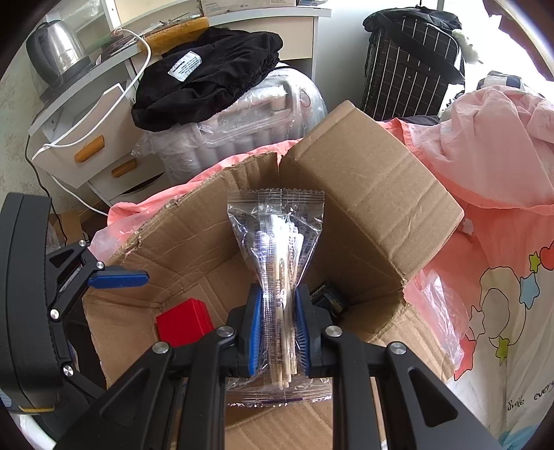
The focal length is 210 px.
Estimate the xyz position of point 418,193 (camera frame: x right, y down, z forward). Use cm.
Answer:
(10.8, -3.3, 13.5)

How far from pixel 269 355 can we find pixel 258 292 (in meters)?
0.04

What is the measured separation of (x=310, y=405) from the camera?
0.10 meters

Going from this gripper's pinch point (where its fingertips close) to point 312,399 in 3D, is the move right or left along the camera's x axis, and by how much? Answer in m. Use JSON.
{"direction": "right", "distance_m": 0.021}

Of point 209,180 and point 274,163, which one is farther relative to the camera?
point 274,163

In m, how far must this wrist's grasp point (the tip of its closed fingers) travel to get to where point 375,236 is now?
0.08

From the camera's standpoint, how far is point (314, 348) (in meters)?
0.07

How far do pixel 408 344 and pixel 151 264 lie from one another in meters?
0.25

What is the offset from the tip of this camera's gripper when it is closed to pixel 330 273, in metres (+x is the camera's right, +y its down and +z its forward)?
(0.063, 0.008, 0.120)

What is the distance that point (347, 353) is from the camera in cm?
6.5

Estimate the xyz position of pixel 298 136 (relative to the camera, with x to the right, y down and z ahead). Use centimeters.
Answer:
(4.5, -20.9, 40.9)

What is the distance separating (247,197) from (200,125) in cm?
25.7

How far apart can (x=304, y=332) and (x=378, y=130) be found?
16.2 centimetres

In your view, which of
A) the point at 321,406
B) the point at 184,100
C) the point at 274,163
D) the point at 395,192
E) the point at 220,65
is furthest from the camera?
the point at 220,65

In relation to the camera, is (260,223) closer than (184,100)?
Yes

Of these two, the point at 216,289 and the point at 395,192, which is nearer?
the point at 395,192

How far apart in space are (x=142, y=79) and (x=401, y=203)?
0.43 metres

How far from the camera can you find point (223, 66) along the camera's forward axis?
0.22 m

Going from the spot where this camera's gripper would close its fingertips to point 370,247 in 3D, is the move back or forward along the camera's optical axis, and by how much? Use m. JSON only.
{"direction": "forward", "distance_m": 0.019}

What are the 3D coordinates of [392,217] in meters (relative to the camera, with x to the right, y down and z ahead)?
(0.084, -0.014, 0.139)

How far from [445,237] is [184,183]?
44.2 centimetres

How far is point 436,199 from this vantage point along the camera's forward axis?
13.0 cm

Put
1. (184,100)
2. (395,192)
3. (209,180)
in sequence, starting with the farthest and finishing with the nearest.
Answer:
(184,100), (209,180), (395,192)

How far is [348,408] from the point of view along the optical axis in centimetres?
4.1

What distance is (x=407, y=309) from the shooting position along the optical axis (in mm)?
125

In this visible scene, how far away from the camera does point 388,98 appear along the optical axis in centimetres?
55.7

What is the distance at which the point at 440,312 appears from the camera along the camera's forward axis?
0.20 metres
